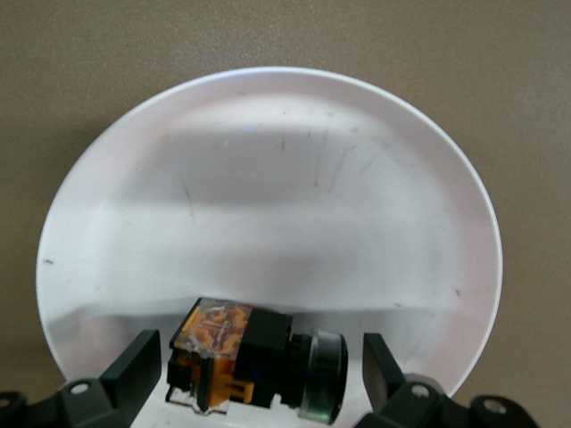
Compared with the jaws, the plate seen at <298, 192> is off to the right.
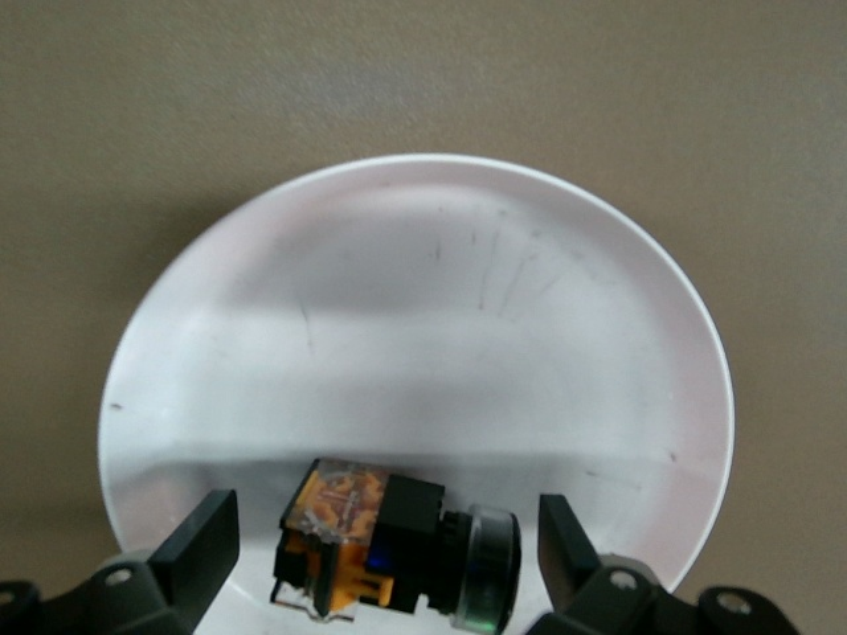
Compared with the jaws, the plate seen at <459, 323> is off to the right.
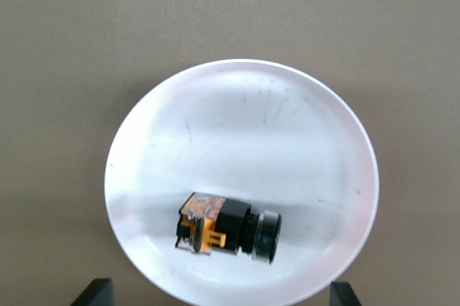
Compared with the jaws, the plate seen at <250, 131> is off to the right.
